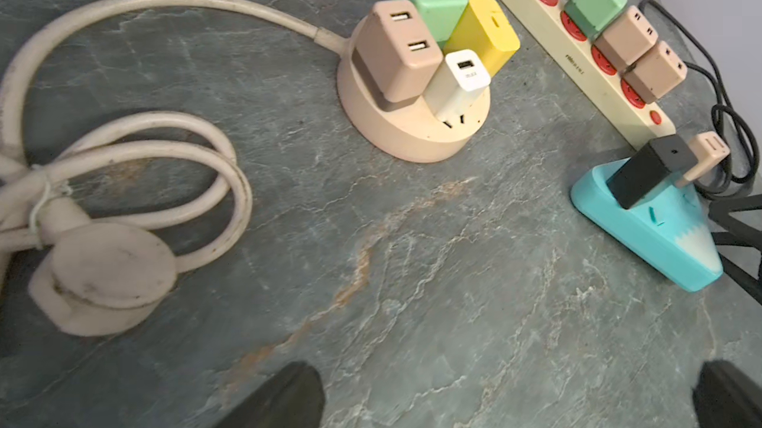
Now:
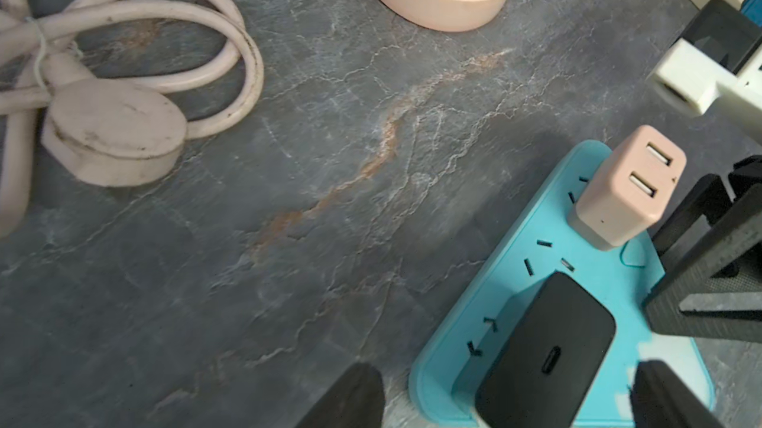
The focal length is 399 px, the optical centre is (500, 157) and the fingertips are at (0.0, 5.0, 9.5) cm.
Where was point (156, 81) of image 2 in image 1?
[146, 217]
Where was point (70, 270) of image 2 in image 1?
out of view
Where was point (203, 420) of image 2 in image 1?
out of view
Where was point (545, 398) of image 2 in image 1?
out of view
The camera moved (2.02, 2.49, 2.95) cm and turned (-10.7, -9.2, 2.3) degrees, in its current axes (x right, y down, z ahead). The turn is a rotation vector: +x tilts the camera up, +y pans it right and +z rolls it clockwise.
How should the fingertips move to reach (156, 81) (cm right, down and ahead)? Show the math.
Match in image 1: (146, 217)
Lens distortion: small
Without the rotation = (146, 217) rotated by (10.7, 9.2, -2.3) degrees = (251, 151)
Disparity in x = 251 − 156 = 95 px
Pixels from centre = 251 − 500 = -249 px
Depth = (focal length × move right − pixels from centre × move ahead) / disparity = (399 × 2.02 − (-249) × 2.95) / 95 = (805.98 − (-734.55)) / 95 = 1540.53 / 95 = 16.2 cm
Right of the camera ≈ -14.0 cm
Down from the camera ≈ -2.9 cm
From the fingertips = (right, down, depth) − fingertips = (-14.0, -2.9, 16.2) − (0.0, 5.0, 9.5) = (-14.0, -7.9, 6.7) cm
Is that point where the fingertips would close? no
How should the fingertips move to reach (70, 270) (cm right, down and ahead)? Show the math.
Match in image 1: out of view, so can't triangulate
Depth ≈ 14.5 cm
Right of the camera ≈ -15.7 cm
Down from the camera ≈ 3.9 cm
From the fingertips = (right, down, depth) − fingertips = (-15.7, 3.9, 14.5) − (0.0, 5.0, 9.5) = (-15.7, -1.1, 5.0) cm
Is that point where the fingertips would close? no
